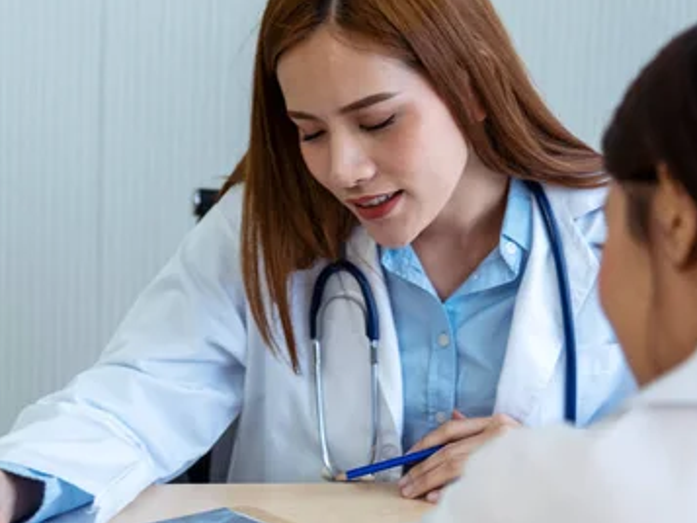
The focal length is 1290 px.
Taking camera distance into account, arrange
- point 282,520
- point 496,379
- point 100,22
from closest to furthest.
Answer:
point 282,520 < point 496,379 < point 100,22

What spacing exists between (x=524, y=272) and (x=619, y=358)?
5.9 inches

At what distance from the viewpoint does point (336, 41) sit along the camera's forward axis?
1386 mm

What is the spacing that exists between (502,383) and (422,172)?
26 cm

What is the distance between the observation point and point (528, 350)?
1.48 metres

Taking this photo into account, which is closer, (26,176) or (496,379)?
(496,379)

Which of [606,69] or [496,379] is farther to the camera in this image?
[606,69]

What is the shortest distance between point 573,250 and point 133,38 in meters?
1.03

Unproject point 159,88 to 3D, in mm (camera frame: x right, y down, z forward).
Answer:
(-337, -307, 2289)

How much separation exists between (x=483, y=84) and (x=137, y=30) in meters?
0.98

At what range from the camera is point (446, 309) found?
154 cm

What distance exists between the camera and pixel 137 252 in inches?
92.4

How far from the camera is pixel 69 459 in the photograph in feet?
4.23

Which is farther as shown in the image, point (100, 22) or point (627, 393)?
point (100, 22)

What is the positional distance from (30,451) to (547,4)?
1493 mm

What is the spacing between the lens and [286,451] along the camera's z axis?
5.15 ft

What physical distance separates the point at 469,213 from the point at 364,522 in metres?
0.45

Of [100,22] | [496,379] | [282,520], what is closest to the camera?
[282,520]

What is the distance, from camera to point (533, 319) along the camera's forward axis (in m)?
1.50

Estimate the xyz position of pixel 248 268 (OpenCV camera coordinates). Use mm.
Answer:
(-117, 8, 1517)

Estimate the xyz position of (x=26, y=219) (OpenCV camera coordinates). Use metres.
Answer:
(-0.57, -0.07, 2.28)

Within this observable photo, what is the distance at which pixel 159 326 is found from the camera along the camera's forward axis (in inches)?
60.6

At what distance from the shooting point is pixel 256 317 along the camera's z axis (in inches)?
60.2
